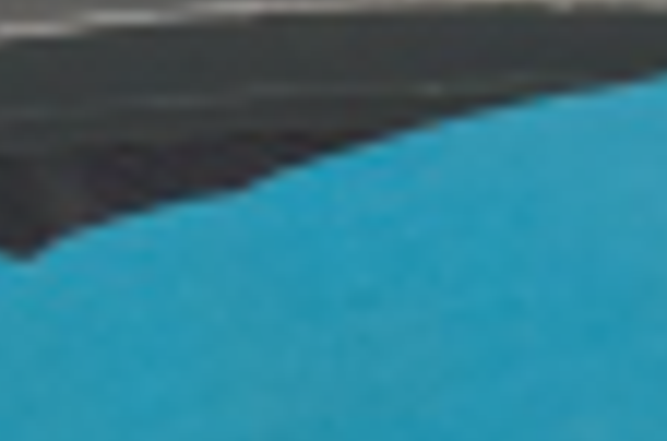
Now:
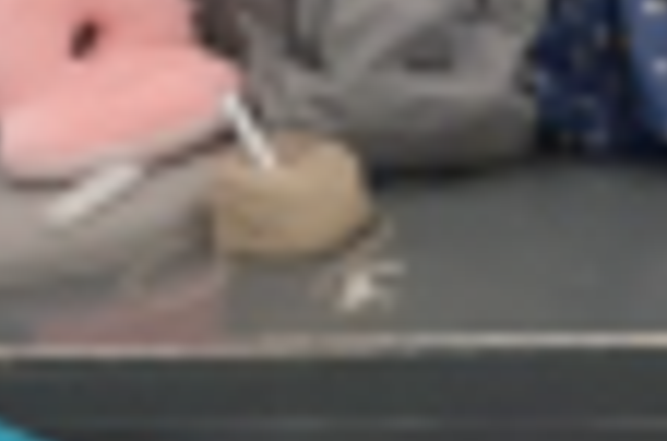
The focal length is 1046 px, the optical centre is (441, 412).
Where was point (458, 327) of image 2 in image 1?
[12, 20]
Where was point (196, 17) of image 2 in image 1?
out of view
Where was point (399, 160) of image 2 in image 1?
out of view
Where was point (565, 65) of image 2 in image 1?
out of view
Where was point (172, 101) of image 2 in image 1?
out of view
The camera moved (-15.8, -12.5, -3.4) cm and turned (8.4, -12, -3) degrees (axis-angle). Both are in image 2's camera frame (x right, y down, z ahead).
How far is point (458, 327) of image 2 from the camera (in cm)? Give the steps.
Match in image 1: (12, 20)
Lens distortion: too large to triangulate
Depth ≈ 78.4 cm
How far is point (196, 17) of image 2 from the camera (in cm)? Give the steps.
Match in image 1: out of view, so can't triangulate
Depth ≈ 119.8 cm
